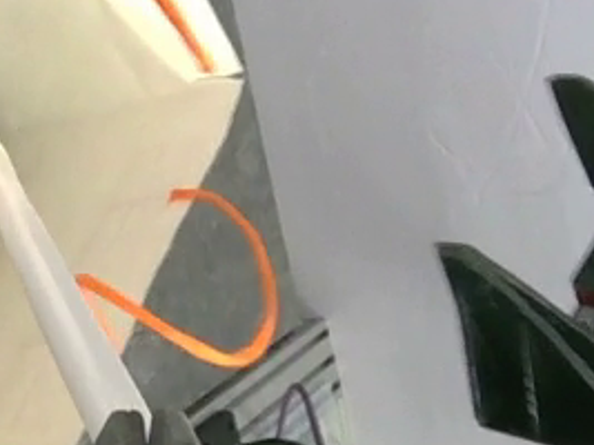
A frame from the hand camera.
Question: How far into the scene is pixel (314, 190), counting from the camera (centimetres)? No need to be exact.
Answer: roughly 99 centimetres

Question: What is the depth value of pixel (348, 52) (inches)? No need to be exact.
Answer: roughly 37 inches

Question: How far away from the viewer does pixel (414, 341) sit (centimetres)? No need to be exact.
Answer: roughly 99 centimetres

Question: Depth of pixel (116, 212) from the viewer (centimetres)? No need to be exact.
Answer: roughly 39 centimetres

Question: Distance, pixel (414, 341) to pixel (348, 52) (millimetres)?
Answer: roughly 293 millimetres

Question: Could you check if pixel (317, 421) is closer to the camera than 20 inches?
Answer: no

